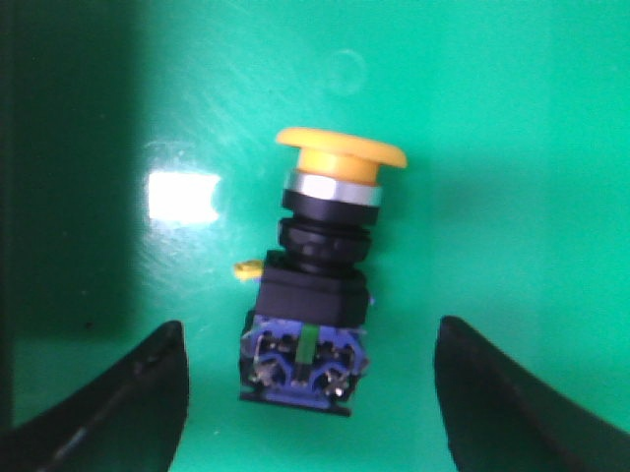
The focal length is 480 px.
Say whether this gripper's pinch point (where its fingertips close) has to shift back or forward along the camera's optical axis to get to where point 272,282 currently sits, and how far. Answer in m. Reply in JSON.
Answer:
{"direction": "forward", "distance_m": 0.020}

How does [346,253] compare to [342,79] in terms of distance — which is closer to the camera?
[346,253]

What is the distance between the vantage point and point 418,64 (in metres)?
0.170

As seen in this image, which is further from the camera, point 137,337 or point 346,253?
point 137,337

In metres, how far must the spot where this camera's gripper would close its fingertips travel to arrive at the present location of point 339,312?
0.023

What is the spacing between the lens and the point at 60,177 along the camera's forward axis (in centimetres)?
15.7

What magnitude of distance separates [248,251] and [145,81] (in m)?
0.065

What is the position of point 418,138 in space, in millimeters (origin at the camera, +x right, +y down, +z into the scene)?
(38, -30, 171)

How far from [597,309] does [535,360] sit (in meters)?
0.030

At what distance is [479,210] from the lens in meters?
0.174

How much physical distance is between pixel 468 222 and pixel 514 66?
58mm

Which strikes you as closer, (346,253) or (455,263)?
(346,253)

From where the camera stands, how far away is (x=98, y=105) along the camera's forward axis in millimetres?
158

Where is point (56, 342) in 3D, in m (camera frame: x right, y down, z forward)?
(-0.083, 0.039, 0.160)

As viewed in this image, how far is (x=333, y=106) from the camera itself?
0.168 meters

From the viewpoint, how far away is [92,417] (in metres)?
0.074

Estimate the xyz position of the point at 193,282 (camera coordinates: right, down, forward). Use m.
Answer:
(-0.040, 0.020, 0.164)

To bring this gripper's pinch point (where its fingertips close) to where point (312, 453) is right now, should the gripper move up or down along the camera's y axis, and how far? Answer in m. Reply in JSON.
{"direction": "down", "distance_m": 0.048}

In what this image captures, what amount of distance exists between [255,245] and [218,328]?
31mm

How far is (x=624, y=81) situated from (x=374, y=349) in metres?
0.133

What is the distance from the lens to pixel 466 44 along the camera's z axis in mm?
172

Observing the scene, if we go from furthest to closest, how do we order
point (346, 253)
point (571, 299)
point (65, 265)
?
point (571, 299) → point (65, 265) → point (346, 253)

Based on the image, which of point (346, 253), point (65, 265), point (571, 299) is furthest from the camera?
point (571, 299)

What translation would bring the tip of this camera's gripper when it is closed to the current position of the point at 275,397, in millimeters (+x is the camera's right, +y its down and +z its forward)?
(-13, 17, 21)

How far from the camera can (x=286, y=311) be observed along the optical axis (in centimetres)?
13.7

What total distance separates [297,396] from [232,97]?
98 mm

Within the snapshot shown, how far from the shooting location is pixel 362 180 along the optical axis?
13.7 centimetres
